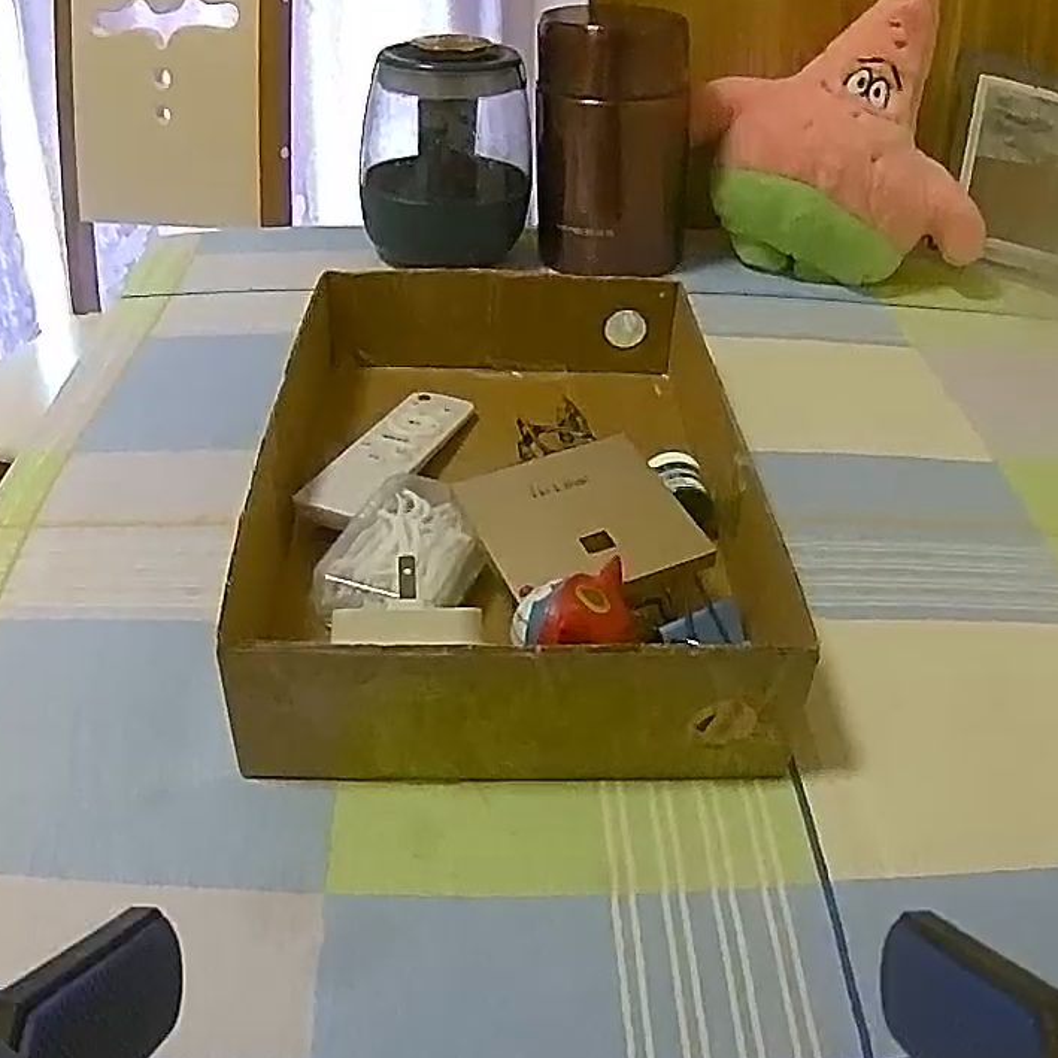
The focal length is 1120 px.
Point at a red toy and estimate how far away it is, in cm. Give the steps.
Pixel: (576, 614)
Edges: (518, 604), (626, 598)
Span in pixels = √((626 - 518)² + (604 - 598)²) = 108 px
Real span ≈ 3.9 cm
Distance = focal length · real span / span in pixels = 1120 · 3.9 / 108 = 40.4 cm
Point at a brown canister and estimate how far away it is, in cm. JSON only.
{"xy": [609, 139], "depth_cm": 71.5}
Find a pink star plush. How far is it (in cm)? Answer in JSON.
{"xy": [837, 144], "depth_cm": 69.8}
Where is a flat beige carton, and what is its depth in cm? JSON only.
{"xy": [584, 524], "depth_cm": 46.4}
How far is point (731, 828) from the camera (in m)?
0.398
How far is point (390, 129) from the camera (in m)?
0.728
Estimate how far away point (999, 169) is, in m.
0.775
